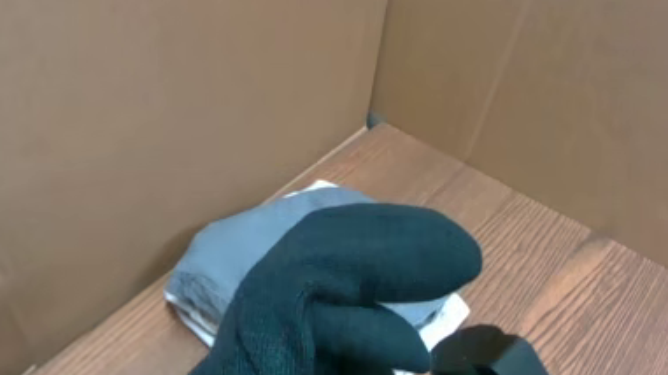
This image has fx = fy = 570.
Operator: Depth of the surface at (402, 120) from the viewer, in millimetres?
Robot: ~988 mm
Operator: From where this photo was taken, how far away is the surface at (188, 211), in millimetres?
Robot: ~716 mm
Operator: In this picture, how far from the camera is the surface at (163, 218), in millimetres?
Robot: ~682 mm
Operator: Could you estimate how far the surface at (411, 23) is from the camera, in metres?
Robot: ~0.881 m
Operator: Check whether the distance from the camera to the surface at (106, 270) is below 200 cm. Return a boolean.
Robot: True
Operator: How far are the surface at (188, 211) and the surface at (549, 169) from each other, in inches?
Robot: ~20.6 in
